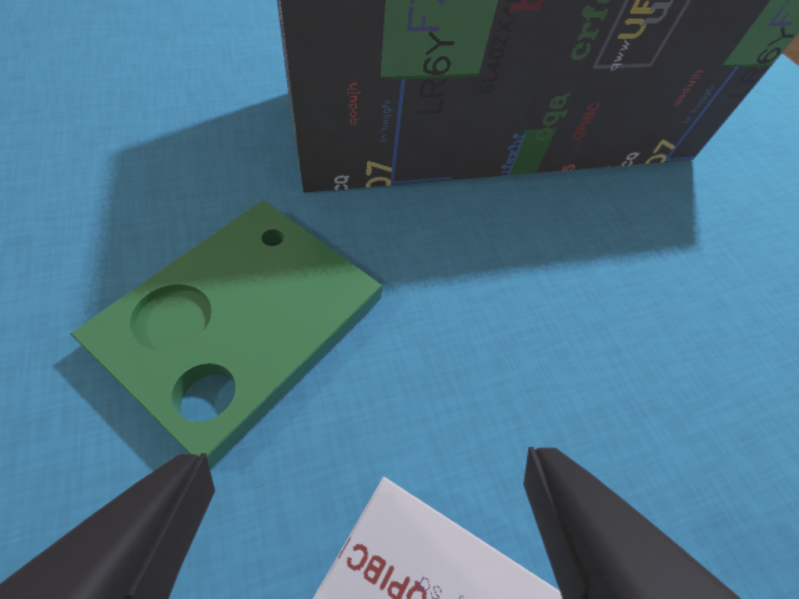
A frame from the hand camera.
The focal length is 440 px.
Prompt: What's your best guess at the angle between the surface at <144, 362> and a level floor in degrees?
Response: Roughly 0°

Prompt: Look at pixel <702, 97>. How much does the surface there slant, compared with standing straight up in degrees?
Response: Roughly 0°

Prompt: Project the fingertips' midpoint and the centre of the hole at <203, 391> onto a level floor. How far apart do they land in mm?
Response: Roughly 66 mm

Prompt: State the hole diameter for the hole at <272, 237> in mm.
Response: Roughly 10 mm

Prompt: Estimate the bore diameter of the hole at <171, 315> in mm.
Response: Roughly 29 mm

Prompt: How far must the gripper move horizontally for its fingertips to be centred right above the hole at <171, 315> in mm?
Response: Roughly 99 mm

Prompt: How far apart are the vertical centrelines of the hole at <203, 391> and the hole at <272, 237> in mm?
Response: Roughly 72 mm

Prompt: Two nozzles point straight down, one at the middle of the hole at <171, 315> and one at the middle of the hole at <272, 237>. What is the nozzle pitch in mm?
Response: Roughly 52 mm

